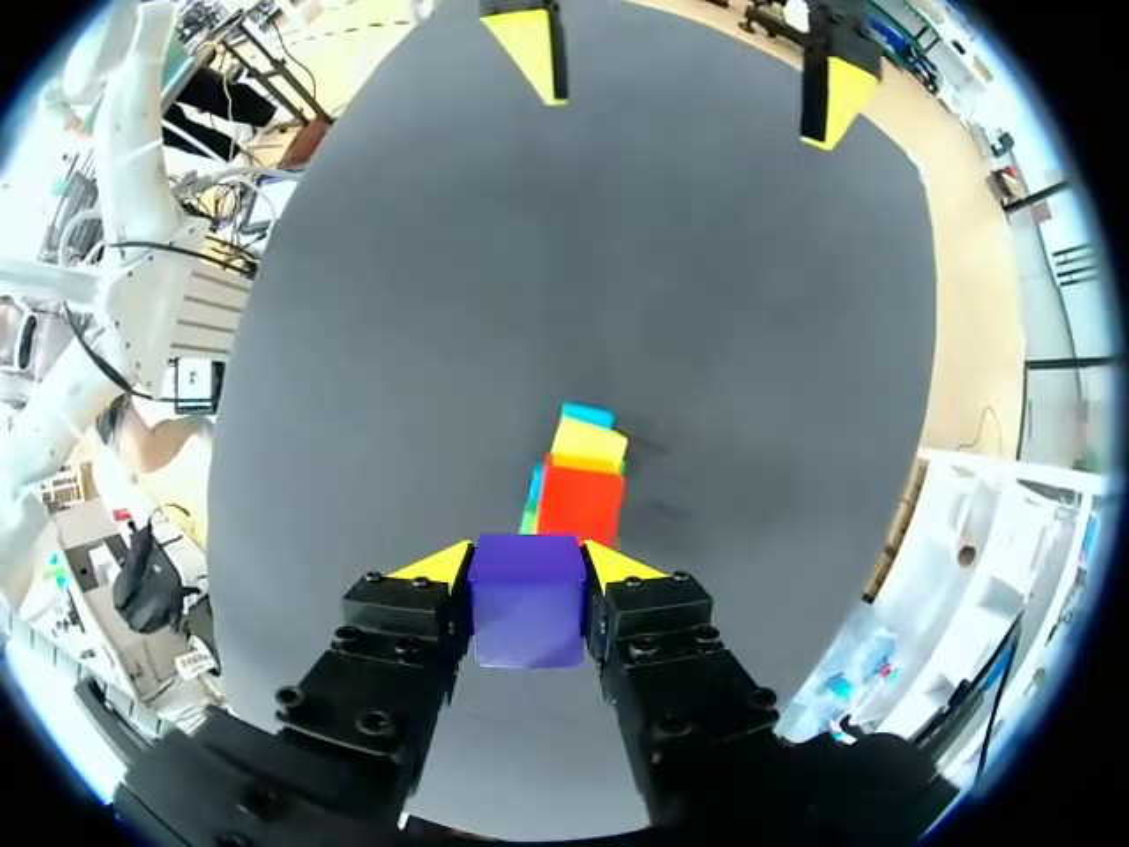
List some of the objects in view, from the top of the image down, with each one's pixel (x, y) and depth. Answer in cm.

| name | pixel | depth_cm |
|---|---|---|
| blue block | [600, 417] | 24.5 |
| yellow block | [574, 440] | 16.4 |
| red block | [586, 505] | 13.4 |
| yellow block | [611, 567] | 8.4 |
| yellow block | [445, 567] | 8.4 |

